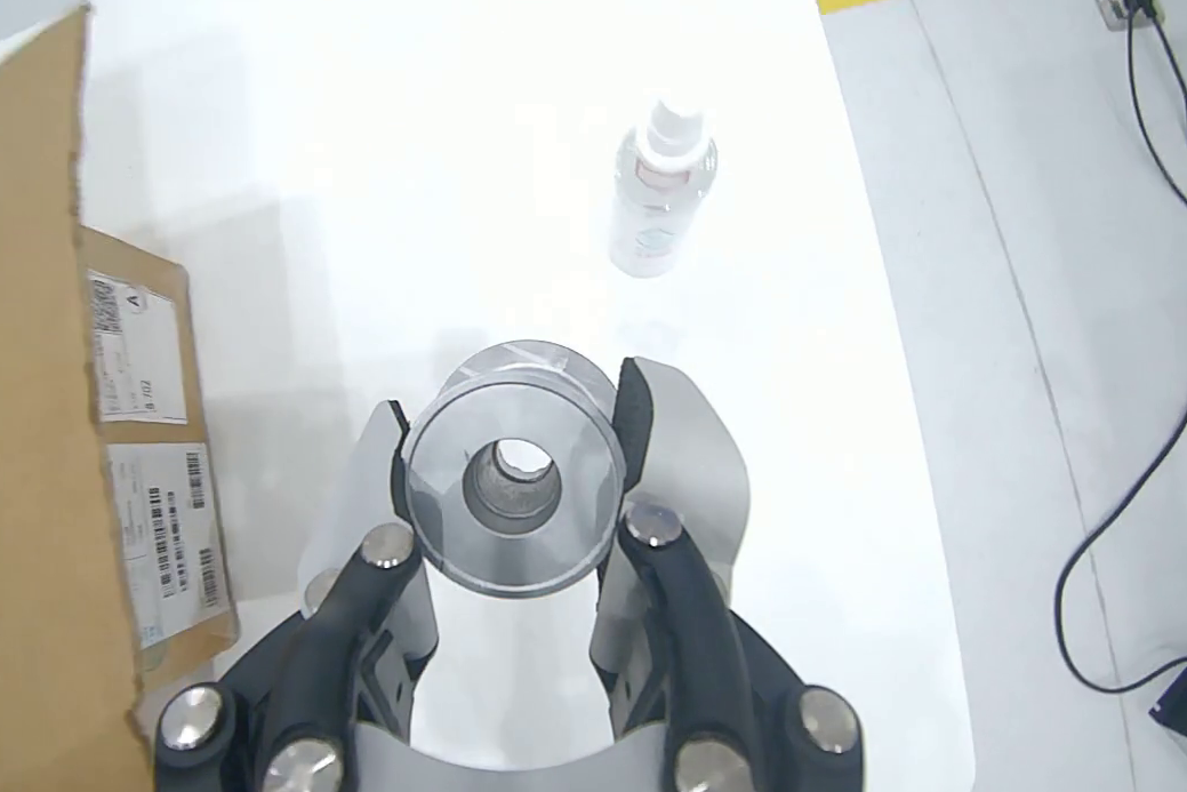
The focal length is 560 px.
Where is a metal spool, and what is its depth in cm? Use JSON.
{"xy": [507, 492], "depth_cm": 11.4}
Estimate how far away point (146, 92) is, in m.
0.353
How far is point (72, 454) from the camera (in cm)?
14.7
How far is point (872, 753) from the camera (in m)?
0.267
